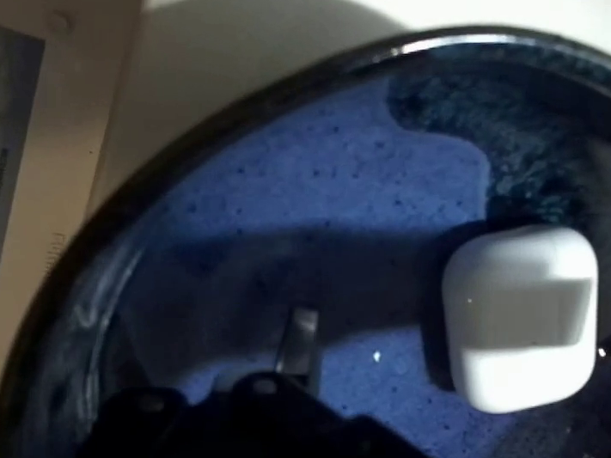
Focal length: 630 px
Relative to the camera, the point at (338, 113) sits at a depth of 15 cm.
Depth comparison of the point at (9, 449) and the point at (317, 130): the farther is the point at (317, 130).
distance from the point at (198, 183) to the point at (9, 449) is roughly 7 cm
